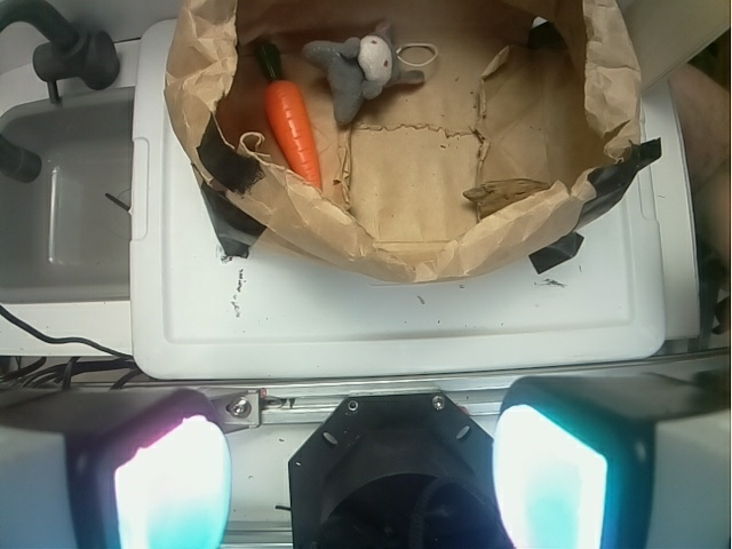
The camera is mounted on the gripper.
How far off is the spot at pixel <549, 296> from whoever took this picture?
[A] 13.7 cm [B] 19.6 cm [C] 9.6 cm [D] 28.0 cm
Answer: D
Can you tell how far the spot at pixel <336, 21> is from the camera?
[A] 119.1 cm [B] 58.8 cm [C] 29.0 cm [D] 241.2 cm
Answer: C
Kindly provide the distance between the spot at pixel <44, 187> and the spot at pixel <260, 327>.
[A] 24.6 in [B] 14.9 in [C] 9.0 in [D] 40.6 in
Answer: C
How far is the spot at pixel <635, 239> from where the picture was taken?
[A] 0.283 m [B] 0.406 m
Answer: A
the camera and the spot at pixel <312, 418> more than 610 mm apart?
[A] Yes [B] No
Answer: B
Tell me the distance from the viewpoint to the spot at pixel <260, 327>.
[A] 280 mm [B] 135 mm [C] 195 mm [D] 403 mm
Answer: A
